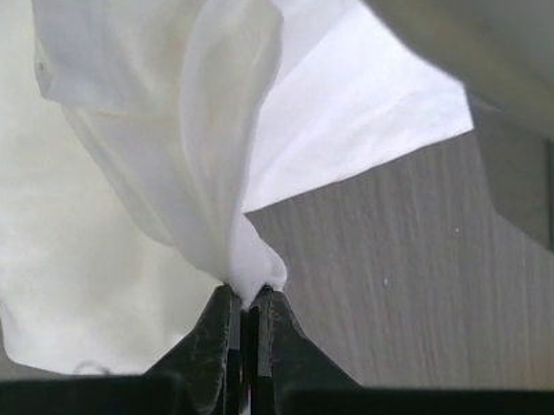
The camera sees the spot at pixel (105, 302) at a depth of 0.215 m.
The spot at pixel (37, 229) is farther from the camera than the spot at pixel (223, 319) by 0.092 m.
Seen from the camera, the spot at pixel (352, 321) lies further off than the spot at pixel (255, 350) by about 0.235 m.
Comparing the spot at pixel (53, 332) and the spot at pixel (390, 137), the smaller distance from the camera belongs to the spot at pixel (53, 332).
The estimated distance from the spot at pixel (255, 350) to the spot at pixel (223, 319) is 0.019 m.
